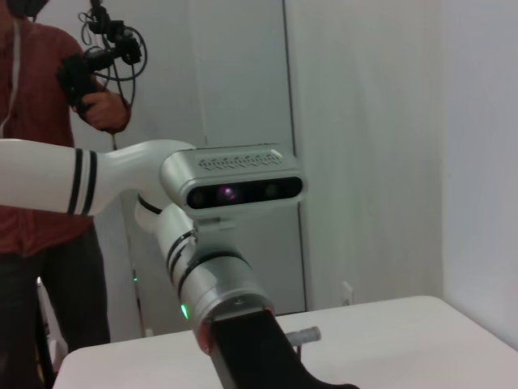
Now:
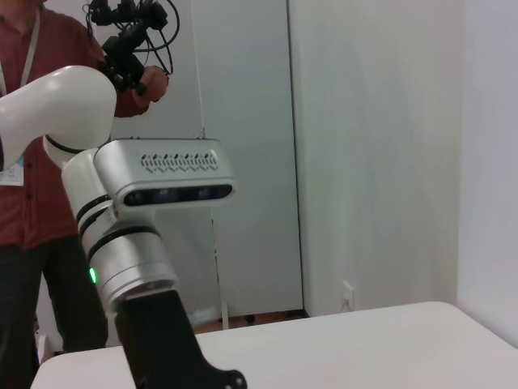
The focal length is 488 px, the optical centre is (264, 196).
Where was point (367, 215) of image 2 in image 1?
[364, 218]
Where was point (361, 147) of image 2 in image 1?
[357, 153]
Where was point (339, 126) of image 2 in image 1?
[336, 133]
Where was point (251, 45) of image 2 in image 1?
[250, 55]
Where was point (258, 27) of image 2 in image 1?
[257, 37]
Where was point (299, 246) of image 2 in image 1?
[301, 249]
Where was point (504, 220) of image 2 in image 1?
[482, 219]
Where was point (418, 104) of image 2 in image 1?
[409, 112]
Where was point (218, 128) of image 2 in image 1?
[219, 136]
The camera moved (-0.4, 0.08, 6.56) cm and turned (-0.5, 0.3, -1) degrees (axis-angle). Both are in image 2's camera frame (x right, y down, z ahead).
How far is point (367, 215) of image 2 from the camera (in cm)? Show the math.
In image 1: (364, 218)
Lens distortion: small
Corrected for the turn = (364, 218) rotated by (0.5, -0.3, 1) degrees = (361, 215)
Parallax in x = 361 - 367 = -6 px, too small to triangulate
Depth by eye ~ 151.6 cm
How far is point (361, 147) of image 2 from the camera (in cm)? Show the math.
In image 1: (357, 153)
Lens distortion: small
Corrected for the turn = (357, 153) rotated by (0.5, -0.3, 1) degrees = (355, 150)
Parallax in x = 355 - 361 = -6 px, too small to triangulate
Depth by eye ~ 151.3 cm
